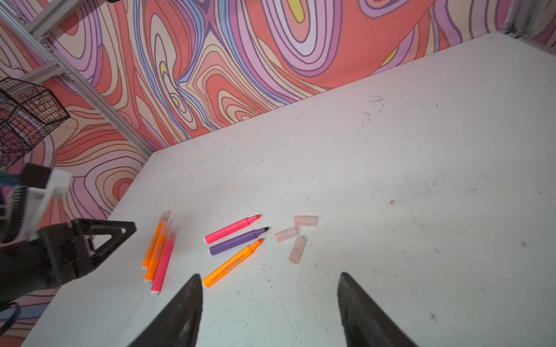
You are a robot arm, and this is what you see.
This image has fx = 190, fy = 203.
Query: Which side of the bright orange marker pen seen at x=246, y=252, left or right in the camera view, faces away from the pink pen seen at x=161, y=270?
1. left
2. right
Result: 2. right
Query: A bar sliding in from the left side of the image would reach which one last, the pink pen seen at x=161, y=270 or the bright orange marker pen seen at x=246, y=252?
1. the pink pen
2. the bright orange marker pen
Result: 2. the bright orange marker pen
